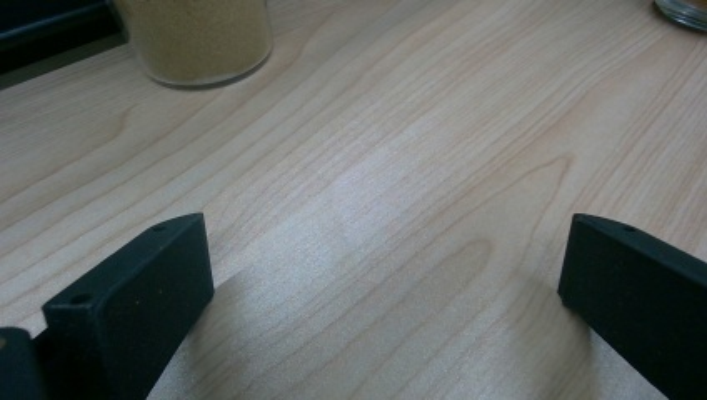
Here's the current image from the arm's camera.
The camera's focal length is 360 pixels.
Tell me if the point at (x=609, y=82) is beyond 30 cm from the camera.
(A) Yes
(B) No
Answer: B
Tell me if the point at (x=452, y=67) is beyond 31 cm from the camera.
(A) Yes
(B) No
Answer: B
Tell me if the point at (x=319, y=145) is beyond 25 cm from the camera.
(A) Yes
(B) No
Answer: B
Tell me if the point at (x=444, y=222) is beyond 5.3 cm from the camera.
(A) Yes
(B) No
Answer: A
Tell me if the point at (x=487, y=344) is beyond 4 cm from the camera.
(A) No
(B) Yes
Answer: B
